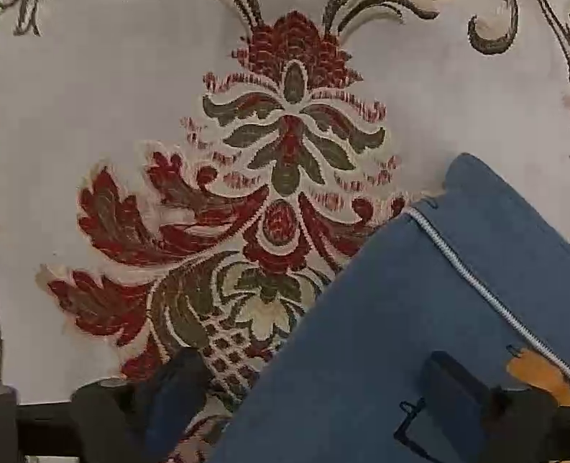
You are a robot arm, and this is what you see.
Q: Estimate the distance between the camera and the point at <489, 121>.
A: 18.1 centimetres or so.
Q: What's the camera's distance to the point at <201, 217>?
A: Estimated at 18.3 centimetres.
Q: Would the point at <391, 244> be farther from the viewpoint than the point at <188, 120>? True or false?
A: False.
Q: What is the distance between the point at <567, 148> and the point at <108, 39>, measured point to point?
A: About 17.7 centimetres.
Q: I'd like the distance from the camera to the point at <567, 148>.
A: About 17.8 centimetres.
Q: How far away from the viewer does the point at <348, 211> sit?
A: About 17.9 centimetres.
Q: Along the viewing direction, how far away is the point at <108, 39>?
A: That's 18.8 centimetres.
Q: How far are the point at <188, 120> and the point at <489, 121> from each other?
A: About 10.8 centimetres, straight-line.
